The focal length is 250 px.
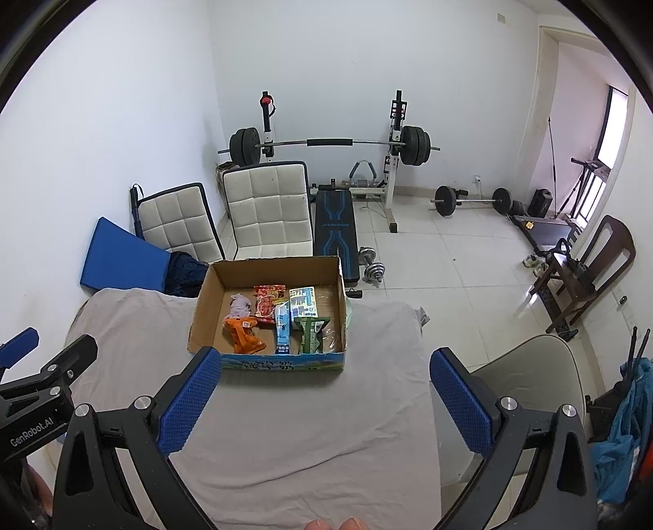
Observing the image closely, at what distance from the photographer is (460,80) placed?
133.1 centimetres

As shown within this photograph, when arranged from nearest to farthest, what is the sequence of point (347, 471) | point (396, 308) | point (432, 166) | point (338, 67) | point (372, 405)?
point (347, 471)
point (372, 405)
point (396, 308)
point (338, 67)
point (432, 166)

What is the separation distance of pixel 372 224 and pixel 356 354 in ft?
5.086

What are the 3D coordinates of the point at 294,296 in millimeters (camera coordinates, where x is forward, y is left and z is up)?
(592, 79, -49)

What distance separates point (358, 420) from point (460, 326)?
1.137 meters

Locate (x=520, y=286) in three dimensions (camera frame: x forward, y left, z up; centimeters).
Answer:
(151.0, -149.2, -8.0)

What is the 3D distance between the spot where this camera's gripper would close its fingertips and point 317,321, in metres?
0.413

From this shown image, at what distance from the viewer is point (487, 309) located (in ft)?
4.544

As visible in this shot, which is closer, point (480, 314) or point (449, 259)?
point (480, 314)

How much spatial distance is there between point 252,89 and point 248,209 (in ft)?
3.736

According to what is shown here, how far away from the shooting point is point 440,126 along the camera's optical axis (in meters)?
1.676

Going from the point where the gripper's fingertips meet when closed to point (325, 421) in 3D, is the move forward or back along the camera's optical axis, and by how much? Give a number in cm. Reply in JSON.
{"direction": "forward", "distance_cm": 31.2}

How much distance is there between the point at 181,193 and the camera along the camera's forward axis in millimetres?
949

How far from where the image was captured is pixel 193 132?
1253 mm

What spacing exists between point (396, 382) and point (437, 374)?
0.443 metres

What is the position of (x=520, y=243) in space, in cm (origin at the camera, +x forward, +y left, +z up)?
(185.6, -183.5, 31.0)

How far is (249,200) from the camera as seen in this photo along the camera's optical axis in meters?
1.091

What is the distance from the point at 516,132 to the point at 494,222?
38.22 inches

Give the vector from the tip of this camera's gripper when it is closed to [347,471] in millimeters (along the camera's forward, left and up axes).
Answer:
(239, -36, -333)

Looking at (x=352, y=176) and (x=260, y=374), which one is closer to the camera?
(x=260, y=374)

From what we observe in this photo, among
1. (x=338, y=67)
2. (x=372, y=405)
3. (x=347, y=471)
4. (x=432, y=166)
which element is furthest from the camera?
(x=432, y=166)

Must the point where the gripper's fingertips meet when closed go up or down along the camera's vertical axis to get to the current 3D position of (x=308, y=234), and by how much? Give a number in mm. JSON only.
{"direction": "up", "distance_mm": 238}

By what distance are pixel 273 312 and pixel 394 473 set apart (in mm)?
452

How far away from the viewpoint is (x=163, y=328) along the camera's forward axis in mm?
570

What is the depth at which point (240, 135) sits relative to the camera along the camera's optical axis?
147.9 centimetres

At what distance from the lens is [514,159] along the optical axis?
177.0 centimetres

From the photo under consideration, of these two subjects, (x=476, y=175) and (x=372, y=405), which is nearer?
(x=372, y=405)
